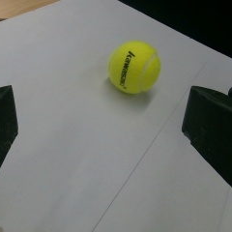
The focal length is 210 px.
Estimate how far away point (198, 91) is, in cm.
9.0
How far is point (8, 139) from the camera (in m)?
0.093
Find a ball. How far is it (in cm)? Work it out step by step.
Location: (134, 67)
Opposite edges: (134, 40), (134, 94)
Size in the image = 94 − 40 = 54 px
Physical size ≈ 6.4 cm
Depth = focal length × physical size / size in the image = 210 × 6.4 / 54 = 24.9 cm
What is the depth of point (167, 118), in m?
0.274
